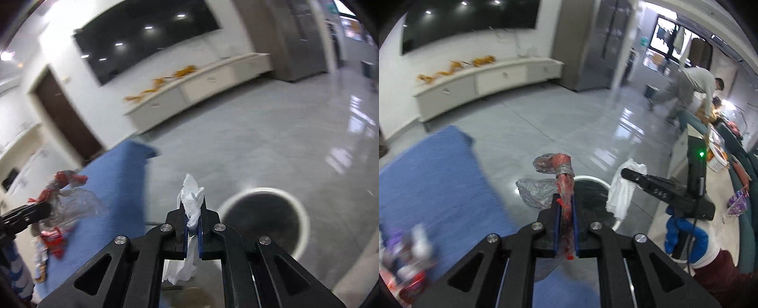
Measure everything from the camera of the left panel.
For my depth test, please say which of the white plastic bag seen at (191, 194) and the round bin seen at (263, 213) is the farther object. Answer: The round bin
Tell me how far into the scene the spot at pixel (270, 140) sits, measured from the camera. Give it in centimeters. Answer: 82 centimeters
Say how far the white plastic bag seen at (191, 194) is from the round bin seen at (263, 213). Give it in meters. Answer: 0.40 meters
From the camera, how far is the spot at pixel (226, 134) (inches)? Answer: 41 inches
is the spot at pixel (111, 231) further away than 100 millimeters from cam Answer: Yep
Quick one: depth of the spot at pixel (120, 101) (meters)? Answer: 1.48 meters
